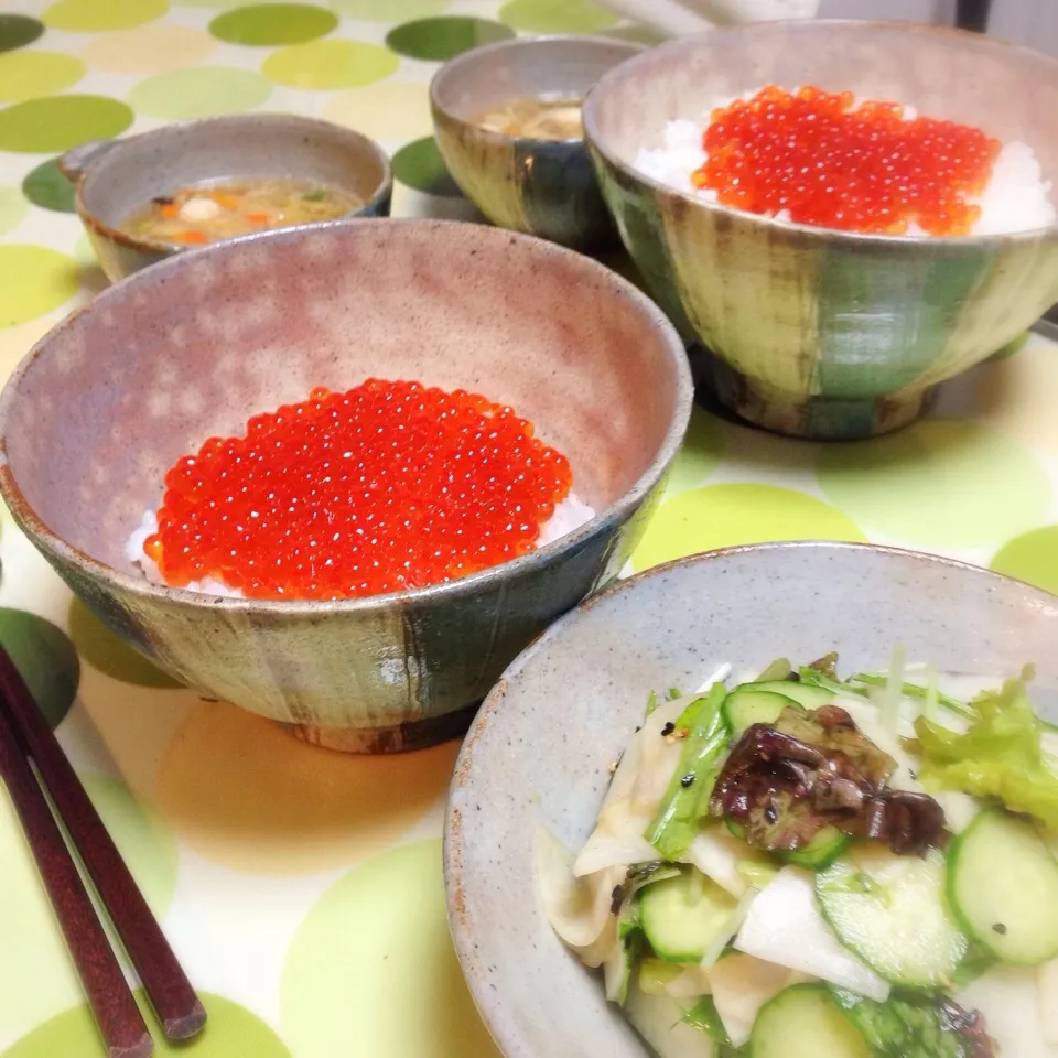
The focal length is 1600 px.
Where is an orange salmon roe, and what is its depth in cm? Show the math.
Pixel: (358, 494)
Edges: (147, 540), (567, 464)
Span in pixels = √((567 - 147)² + (540 - 464)²) = 427 px
True span ≈ 10.6 cm
Distance = focal length · true span / span in pixels = 1600 · 10.6 / 427 = 39.7 cm
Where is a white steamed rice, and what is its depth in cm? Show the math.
Pixel: (214, 585)
Edges: (128, 559), (594, 516)
Span in pixels = √((594 - 128)² + (559 - 516)²) = 468 px
True span ≈ 11.7 cm
Distance = focal length · true span / span in pixels = 1600 · 11.7 / 468 = 40.0 cm
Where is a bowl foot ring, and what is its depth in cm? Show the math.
Pixel: (389, 735)
Edges: (297, 737), (468, 726)
Span in pixels = √((468 - 297)² + (737 - 726)²) = 171 px
True span ≈ 4.0 cm
Distance = focal length · true span / span in pixels = 1600 · 4.0 / 171 = 37.4 cm
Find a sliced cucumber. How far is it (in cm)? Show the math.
Pixel: (893, 914)
Edges: (837, 860), (953, 972)
Span in pixels = √((953 - 837)² + (972 - 860)²) = 161 px
True span ≈ 3.1 cm
Distance = focal length · true span / span in pixels = 1600 · 3.1 / 161 = 30.8 cm
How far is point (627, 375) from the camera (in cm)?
40.8
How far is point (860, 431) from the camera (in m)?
0.46
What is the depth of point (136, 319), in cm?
41.1
